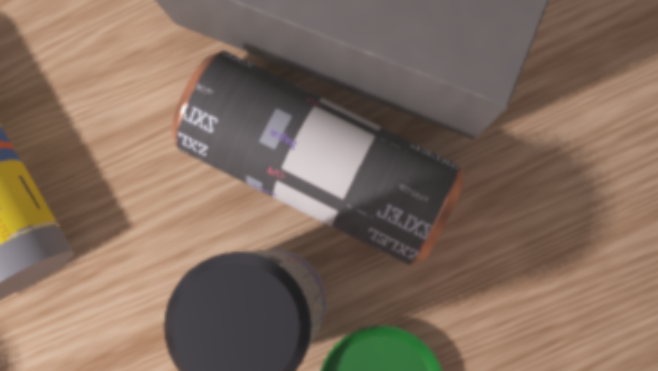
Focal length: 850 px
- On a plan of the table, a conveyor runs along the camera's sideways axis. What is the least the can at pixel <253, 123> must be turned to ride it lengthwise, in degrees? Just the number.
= 27
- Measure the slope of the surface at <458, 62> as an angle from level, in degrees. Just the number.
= 0
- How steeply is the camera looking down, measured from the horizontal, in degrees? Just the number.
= 85
